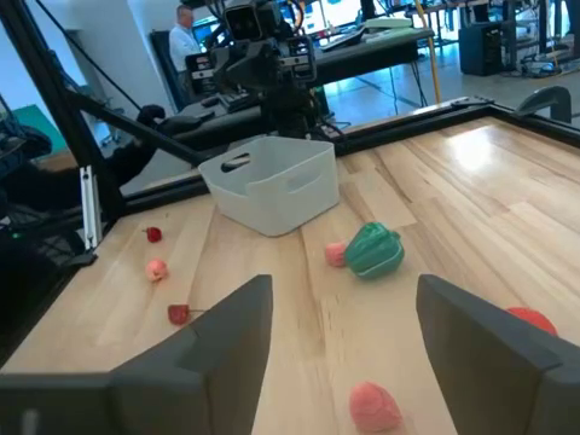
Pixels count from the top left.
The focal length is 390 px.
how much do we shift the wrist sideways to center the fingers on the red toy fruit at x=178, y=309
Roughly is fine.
Left 148 mm
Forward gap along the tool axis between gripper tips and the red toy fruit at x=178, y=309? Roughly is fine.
Approximately 244 mm
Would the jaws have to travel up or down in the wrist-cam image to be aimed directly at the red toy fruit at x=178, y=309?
Down
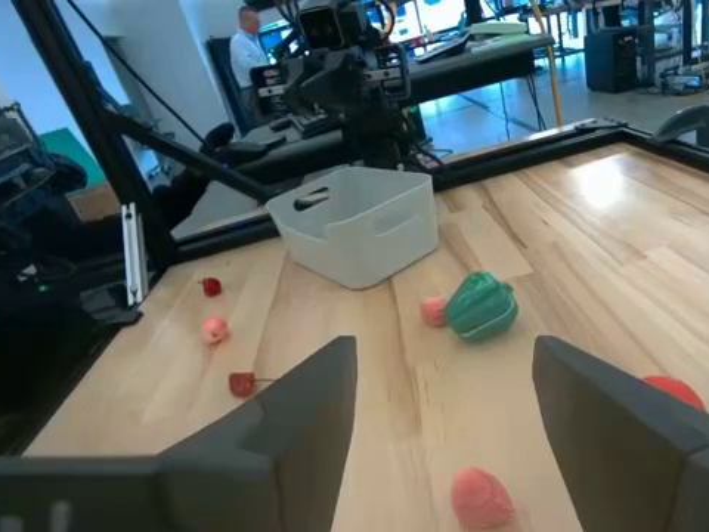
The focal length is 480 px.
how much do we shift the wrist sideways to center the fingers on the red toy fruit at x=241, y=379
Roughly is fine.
Left 148 mm
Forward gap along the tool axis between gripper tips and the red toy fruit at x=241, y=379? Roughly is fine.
Approximately 244 mm
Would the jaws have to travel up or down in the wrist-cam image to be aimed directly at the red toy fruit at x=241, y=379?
Down
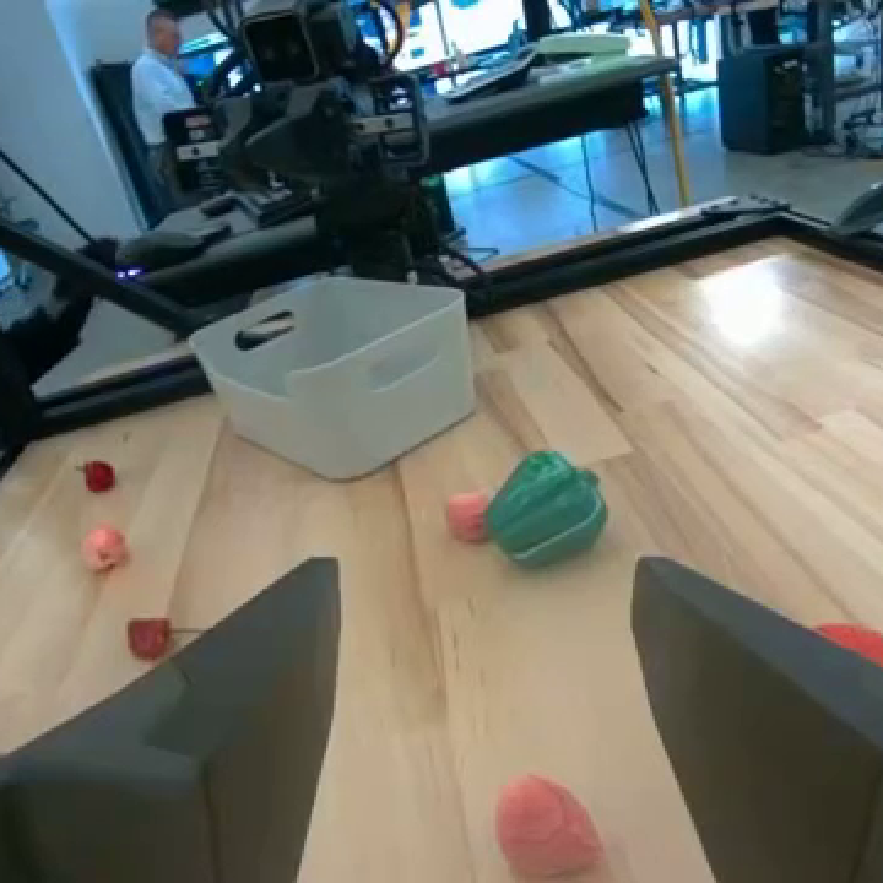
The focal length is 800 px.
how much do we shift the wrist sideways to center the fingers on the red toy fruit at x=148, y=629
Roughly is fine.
Left 148 mm
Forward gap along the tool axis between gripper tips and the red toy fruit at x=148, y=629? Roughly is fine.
Approximately 244 mm
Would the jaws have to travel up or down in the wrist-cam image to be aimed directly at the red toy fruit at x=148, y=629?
Down
